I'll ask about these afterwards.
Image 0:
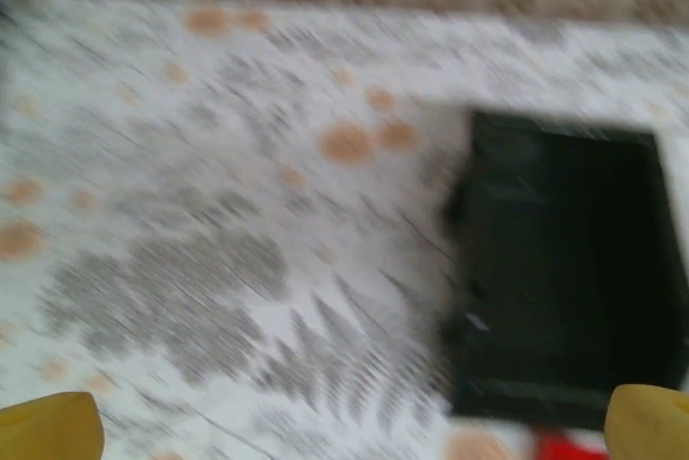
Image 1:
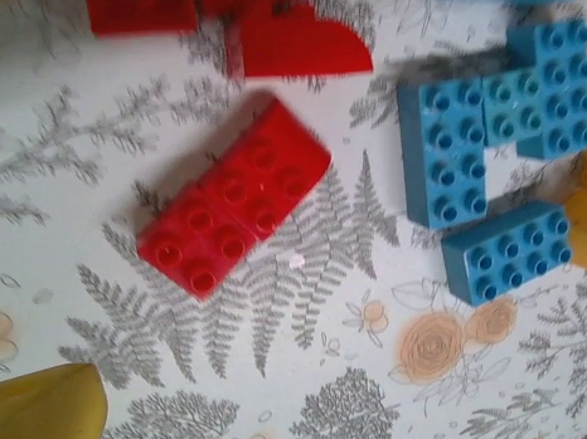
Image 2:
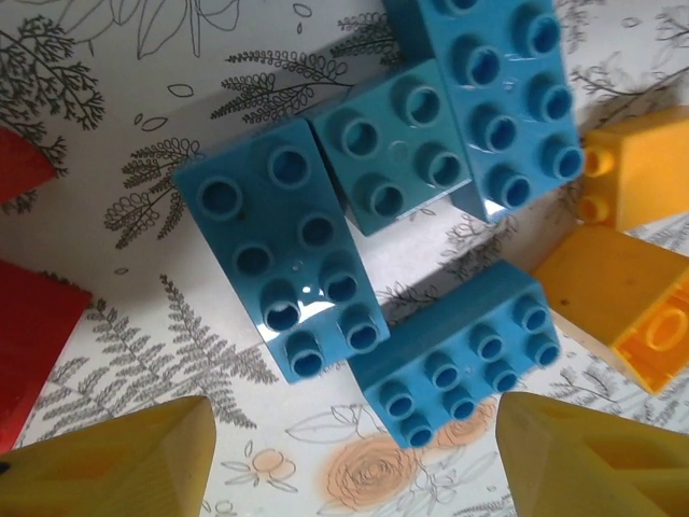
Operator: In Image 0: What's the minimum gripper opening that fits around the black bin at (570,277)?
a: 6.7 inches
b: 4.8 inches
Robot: b: 4.8 inches
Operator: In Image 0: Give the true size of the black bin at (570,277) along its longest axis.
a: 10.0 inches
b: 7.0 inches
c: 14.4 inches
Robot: b: 7.0 inches
